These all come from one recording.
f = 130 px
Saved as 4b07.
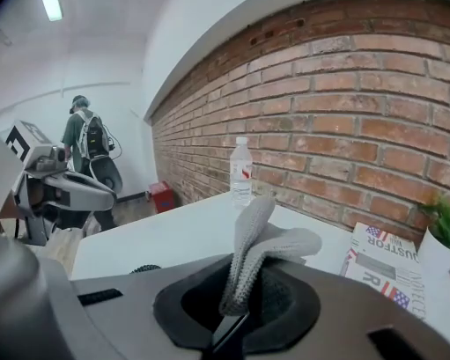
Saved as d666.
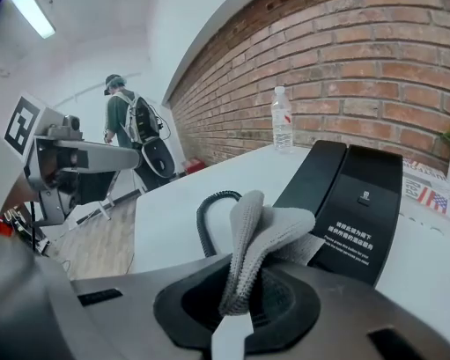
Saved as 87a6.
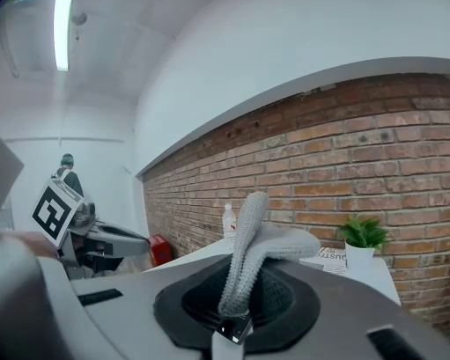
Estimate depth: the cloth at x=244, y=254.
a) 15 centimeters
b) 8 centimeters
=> b
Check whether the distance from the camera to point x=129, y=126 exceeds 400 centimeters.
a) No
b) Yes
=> a
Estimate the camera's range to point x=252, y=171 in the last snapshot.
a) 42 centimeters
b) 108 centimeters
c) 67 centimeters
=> c
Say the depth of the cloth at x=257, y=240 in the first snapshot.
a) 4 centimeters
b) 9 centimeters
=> b
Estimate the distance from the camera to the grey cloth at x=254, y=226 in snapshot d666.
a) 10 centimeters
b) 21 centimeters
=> a
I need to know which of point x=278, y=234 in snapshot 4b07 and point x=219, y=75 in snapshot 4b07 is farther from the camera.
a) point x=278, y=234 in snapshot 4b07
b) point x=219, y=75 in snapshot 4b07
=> b
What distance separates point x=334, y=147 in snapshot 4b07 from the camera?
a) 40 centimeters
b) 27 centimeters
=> b
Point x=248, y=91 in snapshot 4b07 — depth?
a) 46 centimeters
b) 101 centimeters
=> a
